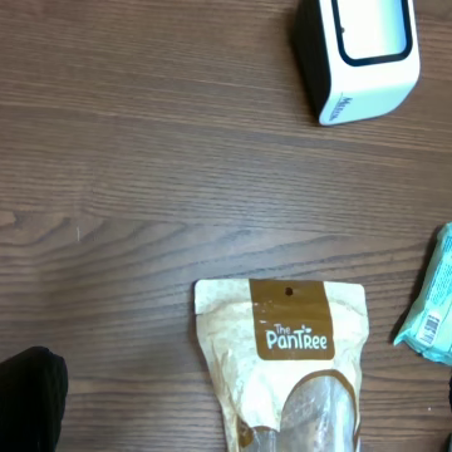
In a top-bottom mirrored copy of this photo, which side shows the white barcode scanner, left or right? Right.
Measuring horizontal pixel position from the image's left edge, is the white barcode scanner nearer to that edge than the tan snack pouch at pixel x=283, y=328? No.
